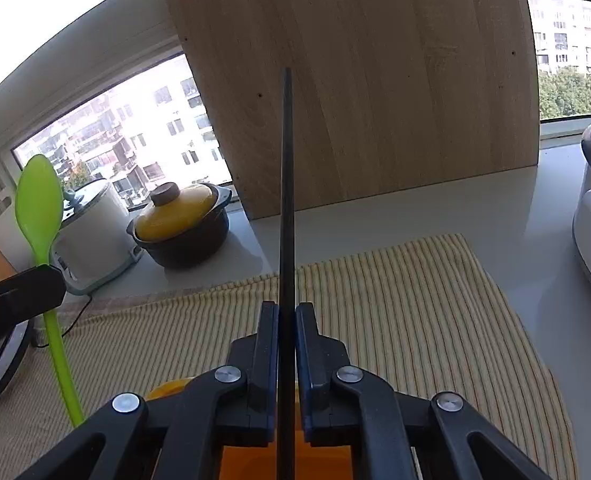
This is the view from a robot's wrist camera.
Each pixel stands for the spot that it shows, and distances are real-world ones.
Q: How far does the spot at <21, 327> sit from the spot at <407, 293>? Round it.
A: 25 inches
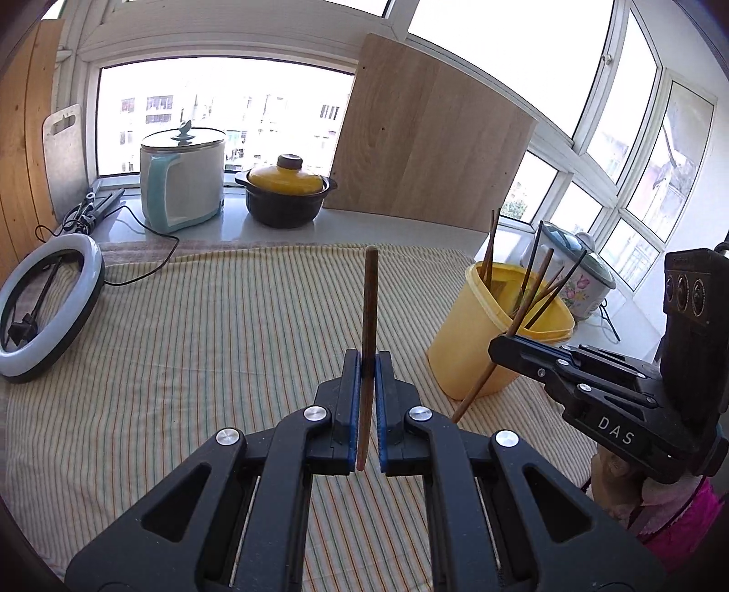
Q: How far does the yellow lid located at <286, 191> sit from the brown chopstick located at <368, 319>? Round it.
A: 16 inches
